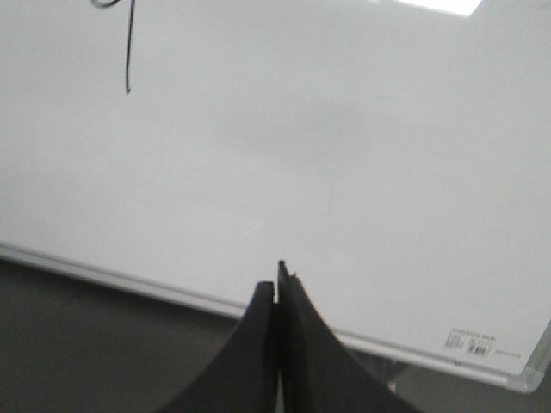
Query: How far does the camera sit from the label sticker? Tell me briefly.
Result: It's about 17.7 in away.
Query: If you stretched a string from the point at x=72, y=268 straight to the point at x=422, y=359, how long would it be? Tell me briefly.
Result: Estimated: 15.9 in.
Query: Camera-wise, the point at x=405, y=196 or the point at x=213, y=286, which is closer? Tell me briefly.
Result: Looks like the point at x=405, y=196.
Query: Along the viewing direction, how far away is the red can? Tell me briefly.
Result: This image doesn't seem to have a red can in it.
